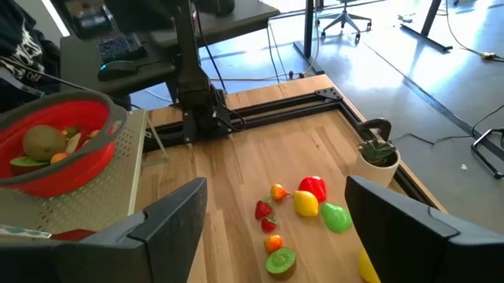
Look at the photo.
Please find the distance between the strawberry at pixel 263,207 and the gripper's fingertips.
Answer:
38.6 cm.
Please find the distance between the fruit at pixel 280,260 and the gripper's fingertips.
Answer:
34.0 cm.
Please find the distance between the small potted plant and the gripper's fingertips.
Answer:
43.1 cm.
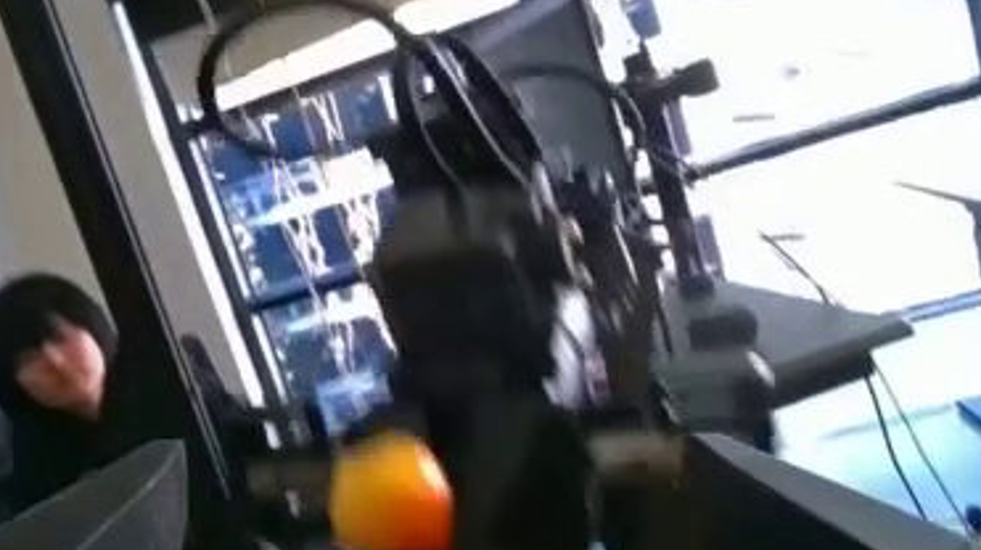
Please find the distance between the small round orange-yellow toy fruit and the gripper's fingertips.
Answer:
11.7 cm.
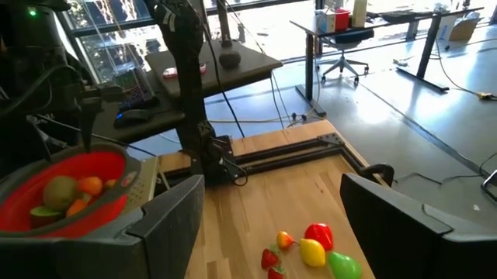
Please find the distance between the strawberry at pixel 269,260 and the gripper's fingertips.
Answer:
41.3 cm.
